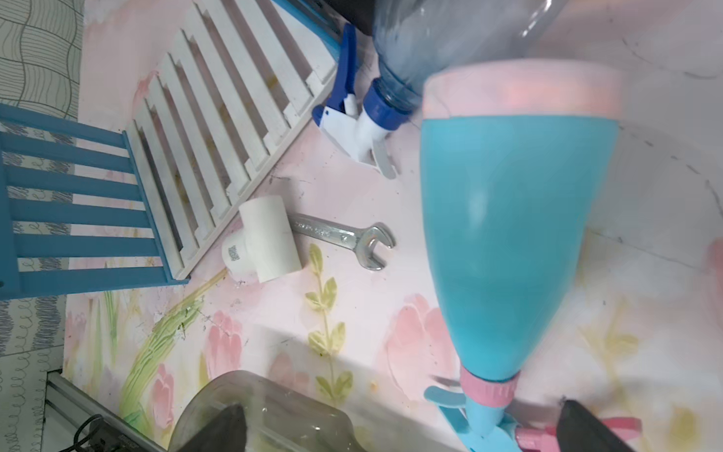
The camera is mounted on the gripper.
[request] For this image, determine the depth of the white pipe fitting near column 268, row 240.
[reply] 10.5 inches
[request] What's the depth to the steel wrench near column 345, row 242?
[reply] 10.3 inches
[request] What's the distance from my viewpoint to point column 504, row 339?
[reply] 5.7 inches
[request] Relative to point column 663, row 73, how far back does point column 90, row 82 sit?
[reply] 17.3 inches
